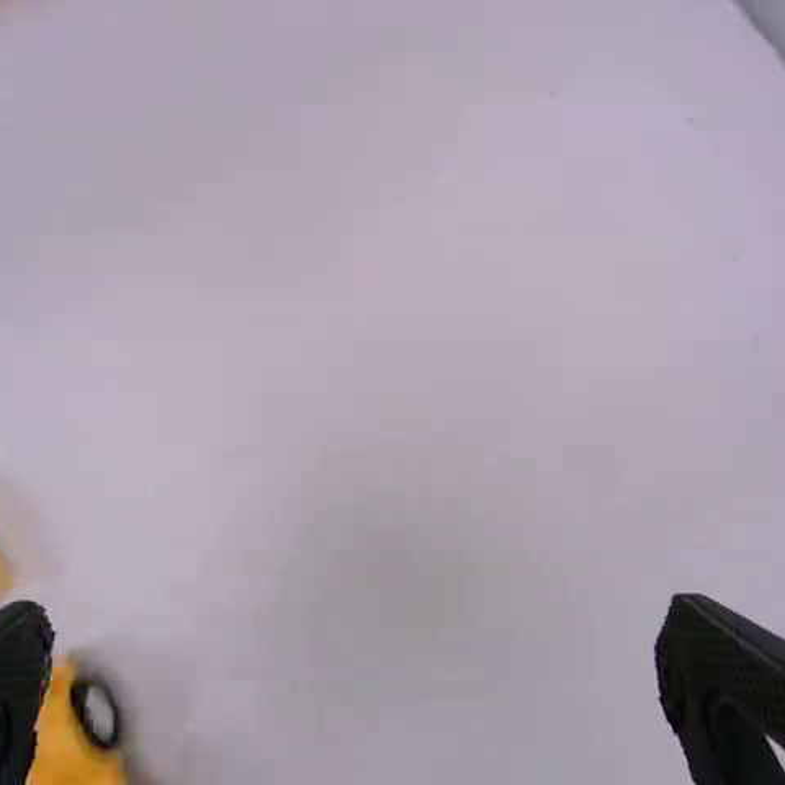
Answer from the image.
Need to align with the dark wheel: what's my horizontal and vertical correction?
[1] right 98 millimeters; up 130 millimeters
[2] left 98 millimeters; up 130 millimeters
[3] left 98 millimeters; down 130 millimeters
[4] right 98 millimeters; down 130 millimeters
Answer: 3
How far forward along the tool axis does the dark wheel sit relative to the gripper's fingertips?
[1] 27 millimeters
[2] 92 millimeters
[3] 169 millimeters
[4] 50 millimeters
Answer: 2
